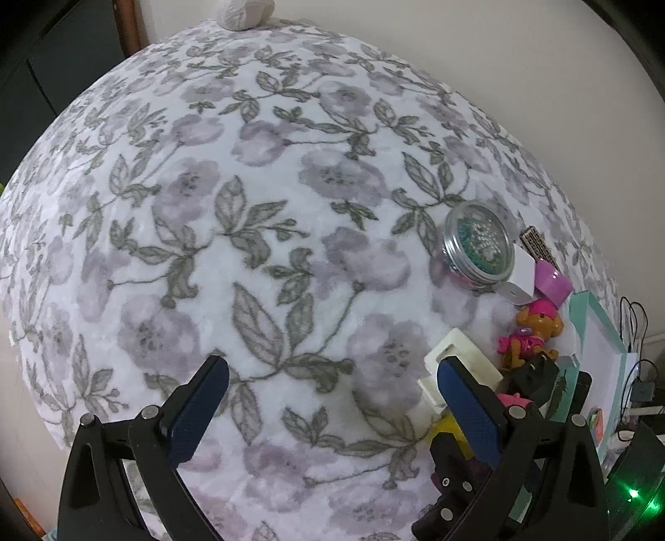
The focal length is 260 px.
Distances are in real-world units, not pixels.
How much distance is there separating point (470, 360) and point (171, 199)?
0.26m

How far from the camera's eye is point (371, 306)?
177 mm

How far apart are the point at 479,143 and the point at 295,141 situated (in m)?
0.23

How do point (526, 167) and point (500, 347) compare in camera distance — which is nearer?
point (500, 347)

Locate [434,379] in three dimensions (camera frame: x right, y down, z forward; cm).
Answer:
(7.6, 6.8, 16.8)

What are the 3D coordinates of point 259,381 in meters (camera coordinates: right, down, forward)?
(-0.047, 0.062, 0.154)

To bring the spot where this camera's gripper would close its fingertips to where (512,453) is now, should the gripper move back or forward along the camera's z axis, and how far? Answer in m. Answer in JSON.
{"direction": "back", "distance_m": 0.086}

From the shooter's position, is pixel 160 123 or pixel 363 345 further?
pixel 160 123

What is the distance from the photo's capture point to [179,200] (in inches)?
6.89

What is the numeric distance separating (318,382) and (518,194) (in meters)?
0.31

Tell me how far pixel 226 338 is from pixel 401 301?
0.413 feet

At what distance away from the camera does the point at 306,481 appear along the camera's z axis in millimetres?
140

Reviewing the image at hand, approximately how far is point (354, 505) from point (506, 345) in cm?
18.0

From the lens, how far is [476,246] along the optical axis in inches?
6.69

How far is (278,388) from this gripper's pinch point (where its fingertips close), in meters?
0.05

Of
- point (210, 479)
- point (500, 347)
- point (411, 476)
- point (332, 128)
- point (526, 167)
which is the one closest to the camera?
point (210, 479)

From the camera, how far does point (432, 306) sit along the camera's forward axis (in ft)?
0.61

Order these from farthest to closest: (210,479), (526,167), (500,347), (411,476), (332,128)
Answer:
(526,167), (332,128), (500,347), (411,476), (210,479)

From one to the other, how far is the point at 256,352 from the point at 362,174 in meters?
0.17

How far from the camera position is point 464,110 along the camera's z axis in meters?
0.27

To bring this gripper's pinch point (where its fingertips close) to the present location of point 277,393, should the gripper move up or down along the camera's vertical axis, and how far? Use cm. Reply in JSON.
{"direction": "down", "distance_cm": 3.5}

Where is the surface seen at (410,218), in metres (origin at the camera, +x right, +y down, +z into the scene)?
(0.065, -0.056, 0.199)

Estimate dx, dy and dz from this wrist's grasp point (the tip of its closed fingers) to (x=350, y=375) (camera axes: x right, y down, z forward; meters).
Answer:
(0.013, 0.025, 0.033)

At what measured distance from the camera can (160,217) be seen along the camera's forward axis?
0.555 feet

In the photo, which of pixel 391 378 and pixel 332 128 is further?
pixel 332 128

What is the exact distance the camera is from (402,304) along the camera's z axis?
0.595 ft

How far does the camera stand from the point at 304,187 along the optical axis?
19.3cm
